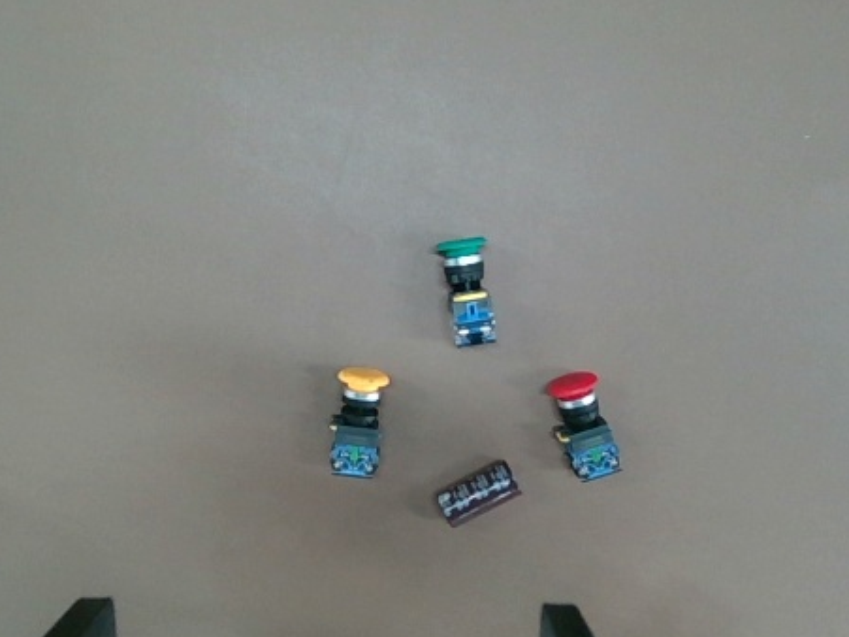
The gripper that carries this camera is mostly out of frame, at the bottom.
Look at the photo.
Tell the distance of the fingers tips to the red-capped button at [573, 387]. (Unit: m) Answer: 0.416 m
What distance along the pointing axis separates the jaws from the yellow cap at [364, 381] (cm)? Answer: 38.1 cm
